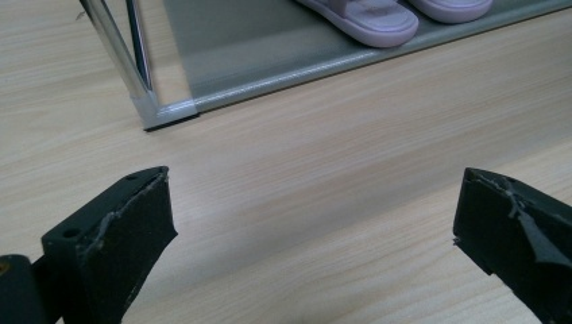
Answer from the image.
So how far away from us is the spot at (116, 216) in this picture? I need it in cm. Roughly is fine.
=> 7 centimeters.
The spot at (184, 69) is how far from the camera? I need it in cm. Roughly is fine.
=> 23 centimeters.
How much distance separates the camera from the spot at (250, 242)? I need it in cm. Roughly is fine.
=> 15 centimeters.
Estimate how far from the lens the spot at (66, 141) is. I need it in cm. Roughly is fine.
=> 19 centimeters.
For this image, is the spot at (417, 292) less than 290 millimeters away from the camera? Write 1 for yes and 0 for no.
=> 1
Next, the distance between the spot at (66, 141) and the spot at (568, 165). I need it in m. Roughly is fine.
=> 0.32 meters.
